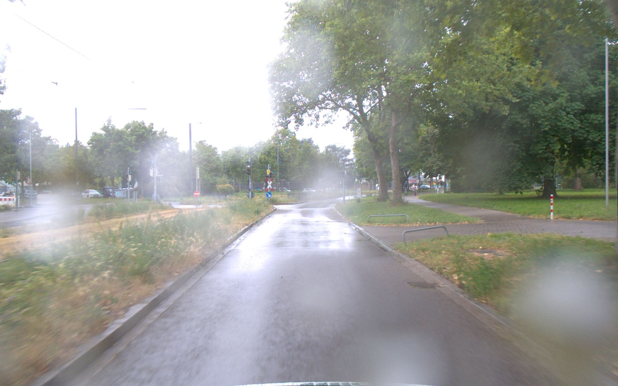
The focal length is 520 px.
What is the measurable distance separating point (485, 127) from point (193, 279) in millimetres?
32571

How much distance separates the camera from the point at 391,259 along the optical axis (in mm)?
11582

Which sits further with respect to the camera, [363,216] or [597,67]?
[597,67]

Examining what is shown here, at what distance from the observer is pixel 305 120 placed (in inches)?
1589

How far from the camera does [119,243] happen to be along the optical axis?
9505 mm

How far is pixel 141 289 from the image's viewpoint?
6.88 meters

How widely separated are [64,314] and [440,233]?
452 inches

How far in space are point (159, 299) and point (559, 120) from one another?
3080cm

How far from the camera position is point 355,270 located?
9.97 meters

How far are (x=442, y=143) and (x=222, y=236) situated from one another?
31211 mm

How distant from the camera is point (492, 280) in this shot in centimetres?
775

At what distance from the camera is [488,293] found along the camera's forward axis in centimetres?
739

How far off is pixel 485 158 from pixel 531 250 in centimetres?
2687

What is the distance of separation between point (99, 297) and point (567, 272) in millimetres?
6827

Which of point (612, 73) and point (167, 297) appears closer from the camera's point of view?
point (167, 297)

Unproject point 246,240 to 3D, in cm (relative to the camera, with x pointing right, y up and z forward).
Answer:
(-201, -143, 1538)

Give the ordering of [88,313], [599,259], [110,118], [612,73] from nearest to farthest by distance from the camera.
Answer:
[88,313]
[599,259]
[612,73]
[110,118]

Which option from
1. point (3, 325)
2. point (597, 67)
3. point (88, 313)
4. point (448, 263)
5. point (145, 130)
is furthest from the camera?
point (145, 130)

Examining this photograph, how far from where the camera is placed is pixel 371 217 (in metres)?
22.6

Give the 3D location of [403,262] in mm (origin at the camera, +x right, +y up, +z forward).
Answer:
(1904, -1477, 11116)

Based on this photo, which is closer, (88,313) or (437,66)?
(88,313)

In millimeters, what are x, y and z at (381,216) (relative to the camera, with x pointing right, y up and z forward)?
(3014, -1136, 23326)

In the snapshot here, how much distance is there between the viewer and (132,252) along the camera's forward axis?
7815 mm
